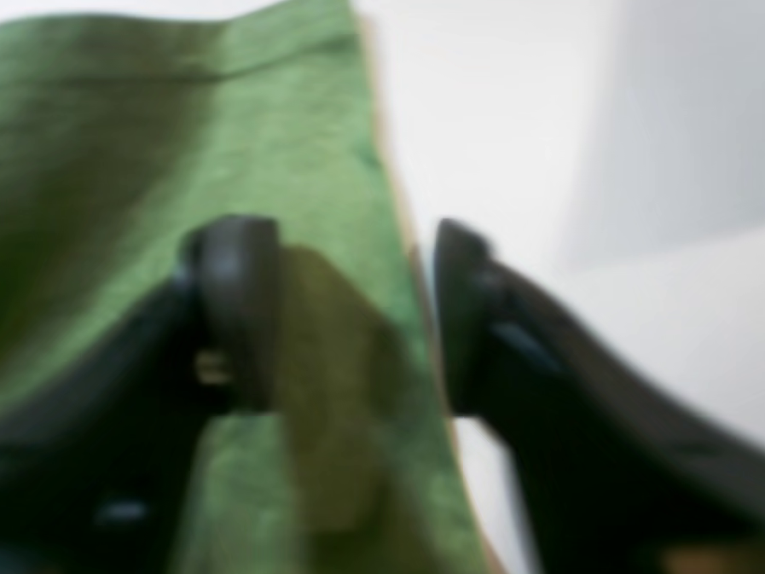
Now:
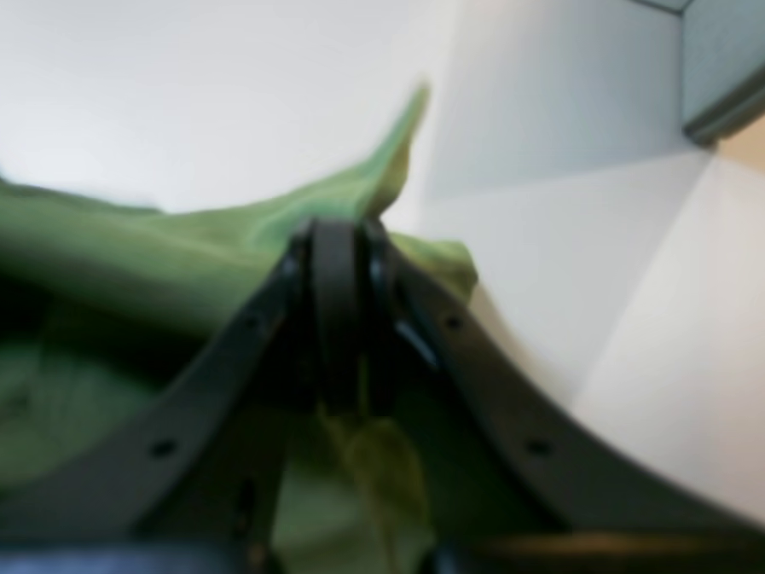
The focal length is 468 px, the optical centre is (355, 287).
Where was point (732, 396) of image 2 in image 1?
out of view
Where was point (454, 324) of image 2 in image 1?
on the gripper
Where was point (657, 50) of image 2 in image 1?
out of view
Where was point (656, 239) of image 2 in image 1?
out of view
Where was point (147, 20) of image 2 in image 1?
out of view
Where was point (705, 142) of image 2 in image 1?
out of view
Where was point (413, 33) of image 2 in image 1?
out of view
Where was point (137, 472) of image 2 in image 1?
on the gripper
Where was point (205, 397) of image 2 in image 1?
on the gripper
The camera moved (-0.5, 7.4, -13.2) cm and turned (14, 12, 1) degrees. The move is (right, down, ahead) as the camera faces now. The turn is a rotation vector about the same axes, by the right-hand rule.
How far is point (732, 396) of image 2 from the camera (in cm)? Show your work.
Match in image 1: out of view, so can't triangulate
Estimated depth: about 24.7 cm
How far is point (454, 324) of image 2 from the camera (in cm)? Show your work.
Match in image 1: it moves with the camera, so can't triangulate
Estimated depth: about 8.3 cm
